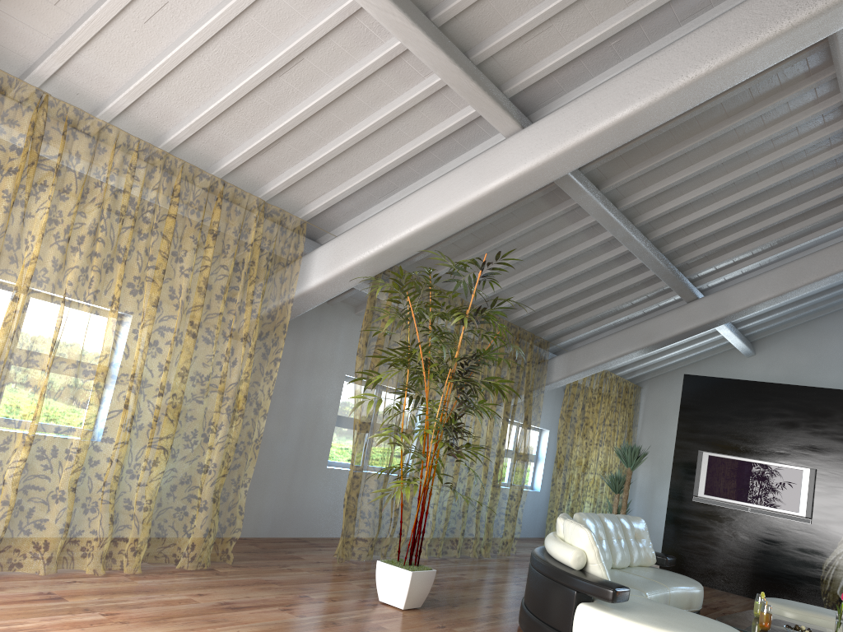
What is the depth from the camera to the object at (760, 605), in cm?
533.2
